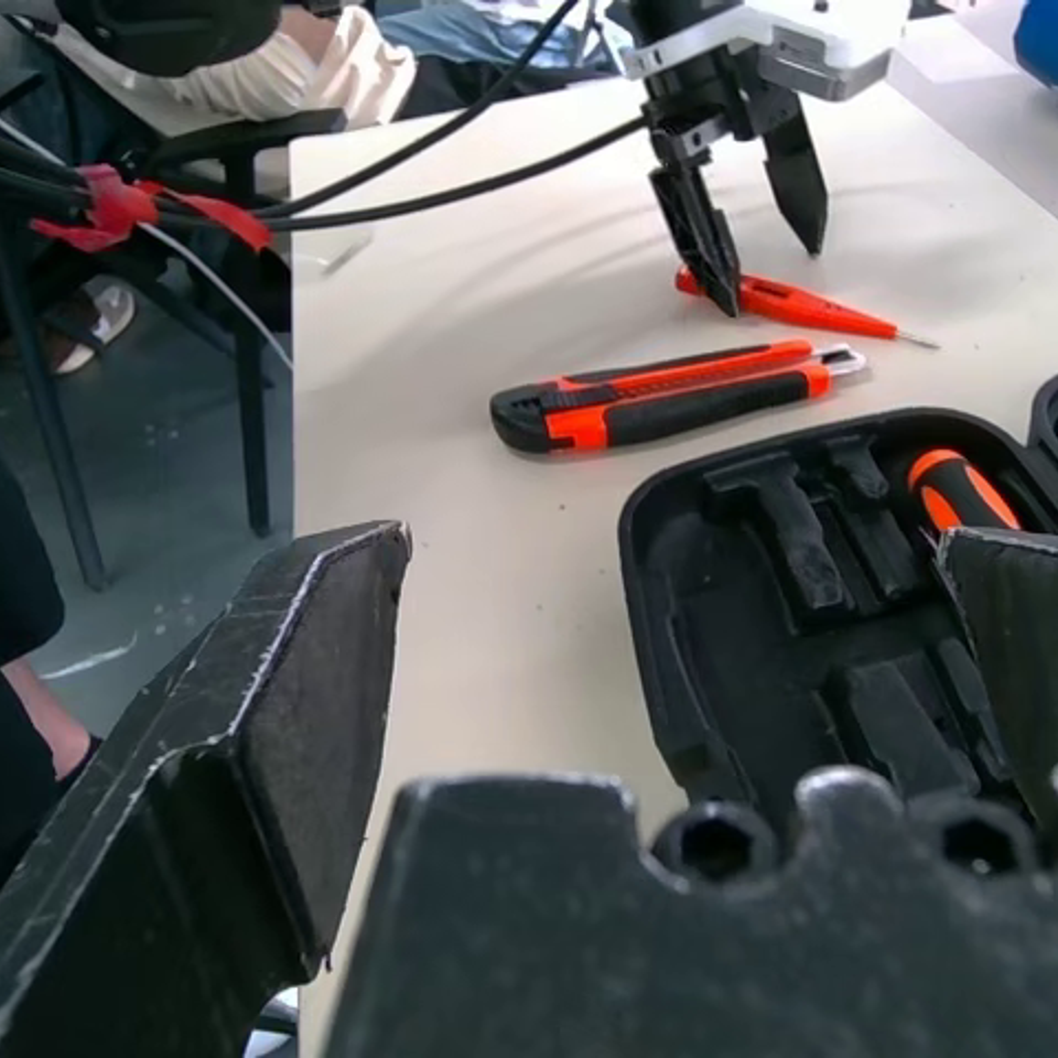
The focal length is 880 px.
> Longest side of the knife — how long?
~15.3 cm
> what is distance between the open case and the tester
~18.4 cm
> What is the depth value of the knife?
~35.0 cm
